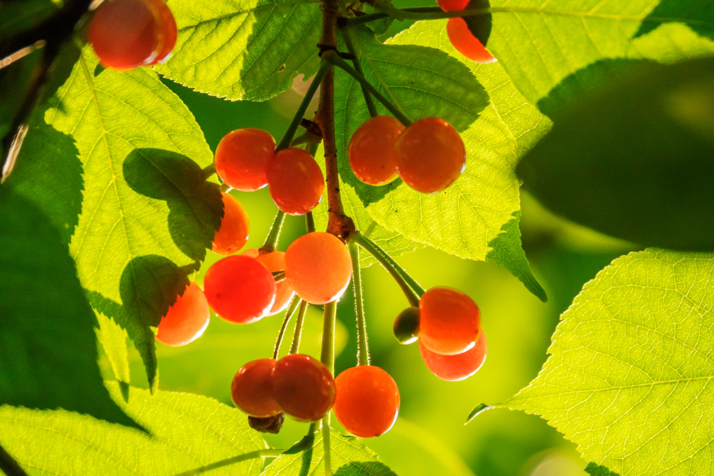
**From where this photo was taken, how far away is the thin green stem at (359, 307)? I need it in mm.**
Roughly 167 millimeters from the viewpoint.

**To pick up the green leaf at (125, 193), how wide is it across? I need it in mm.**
It's about 26 millimeters across.

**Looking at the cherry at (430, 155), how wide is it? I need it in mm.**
11 millimeters or so.

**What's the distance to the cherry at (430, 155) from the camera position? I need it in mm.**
Approximately 148 millimeters.

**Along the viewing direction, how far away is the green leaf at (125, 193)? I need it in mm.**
Estimated at 162 millimeters.

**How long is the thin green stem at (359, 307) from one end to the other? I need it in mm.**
20 millimeters, roughly.

